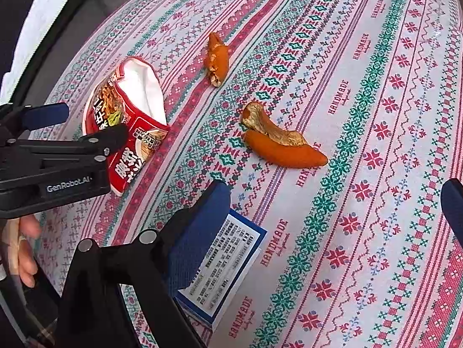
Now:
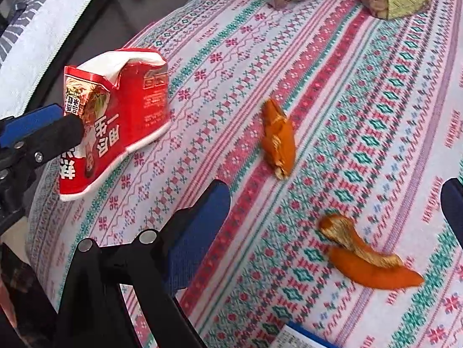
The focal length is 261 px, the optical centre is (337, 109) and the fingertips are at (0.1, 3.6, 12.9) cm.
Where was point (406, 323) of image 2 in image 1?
[317, 208]
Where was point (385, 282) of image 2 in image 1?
[290, 158]
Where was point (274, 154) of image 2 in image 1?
[210, 67]
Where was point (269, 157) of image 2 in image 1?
[208, 73]
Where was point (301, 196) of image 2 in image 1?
[230, 98]
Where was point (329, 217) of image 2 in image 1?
[247, 106]
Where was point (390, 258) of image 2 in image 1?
[296, 137]
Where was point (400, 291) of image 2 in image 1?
[309, 174]
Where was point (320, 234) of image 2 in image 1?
[242, 125]
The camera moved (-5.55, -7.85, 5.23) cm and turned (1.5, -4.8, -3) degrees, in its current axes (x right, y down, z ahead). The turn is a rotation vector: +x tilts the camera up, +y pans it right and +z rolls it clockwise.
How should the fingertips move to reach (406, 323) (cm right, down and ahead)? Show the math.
Same point in image 1: (317, 208)
Lens distortion: too large to triangulate
Estimated depth ≈ 14.1 cm
Right of the camera ≈ 5.2 cm
Down from the camera ≈ 16.0 cm
From the fingertips = (right, down, depth) − fingertips = (5.2, 16.0, 14.1) − (0.1, 3.6, 12.9) = (5.1, 12.4, 1.2) cm
Between the fingers? no
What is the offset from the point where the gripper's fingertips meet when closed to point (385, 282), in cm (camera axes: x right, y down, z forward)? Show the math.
Same point in image 1: (290, 158)
Lens distortion: too large to triangulate
Estimated depth ≈ 15.0 cm
Right of the camera ≈ 3.4 cm
Down from the camera ≈ 12.0 cm
From the fingertips = (right, down, depth) − fingertips = (3.4, 12.0, 15.0) − (0.1, 3.6, 12.9) = (3.3, 8.4, 2.1) cm
Between the fingers? no
